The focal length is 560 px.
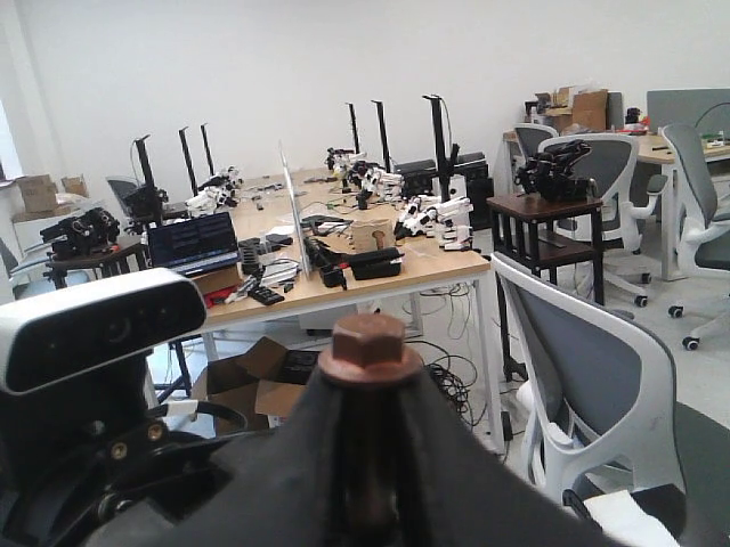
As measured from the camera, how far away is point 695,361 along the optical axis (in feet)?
8.11

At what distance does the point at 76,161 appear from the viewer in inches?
196.82

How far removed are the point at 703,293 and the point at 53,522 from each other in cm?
354.7

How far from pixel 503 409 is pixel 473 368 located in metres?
0.34

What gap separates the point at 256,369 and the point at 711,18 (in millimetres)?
5054

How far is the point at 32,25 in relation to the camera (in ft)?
15.52

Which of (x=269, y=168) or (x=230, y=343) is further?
(x=269, y=168)

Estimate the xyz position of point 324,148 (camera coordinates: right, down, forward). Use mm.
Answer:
(-389, -915, 5149)

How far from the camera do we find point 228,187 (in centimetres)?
419.7

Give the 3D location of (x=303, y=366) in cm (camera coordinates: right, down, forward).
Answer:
(-24.9, 47.1, 222.0)

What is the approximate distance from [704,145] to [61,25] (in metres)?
4.95

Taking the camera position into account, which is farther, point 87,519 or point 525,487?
point 87,519

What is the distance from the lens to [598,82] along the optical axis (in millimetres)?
5134

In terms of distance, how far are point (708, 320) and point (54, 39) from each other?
17.140 feet

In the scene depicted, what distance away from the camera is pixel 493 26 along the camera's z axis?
501.3 centimetres

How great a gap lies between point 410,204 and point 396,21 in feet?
10.69

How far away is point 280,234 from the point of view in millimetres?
2680

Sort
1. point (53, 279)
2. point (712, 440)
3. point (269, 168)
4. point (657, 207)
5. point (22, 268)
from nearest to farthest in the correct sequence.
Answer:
point (712, 440) → point (53, 279) → point (657, 207) → point (22, 268) → point (269, 168)

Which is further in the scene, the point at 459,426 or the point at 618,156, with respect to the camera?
the point at 618,156

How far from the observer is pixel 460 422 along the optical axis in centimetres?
9.1

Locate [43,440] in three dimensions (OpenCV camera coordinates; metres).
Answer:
(-0.111, 0.066, 0.194)

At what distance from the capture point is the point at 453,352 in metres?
2.87

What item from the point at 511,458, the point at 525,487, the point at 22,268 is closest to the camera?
the point at 525,487
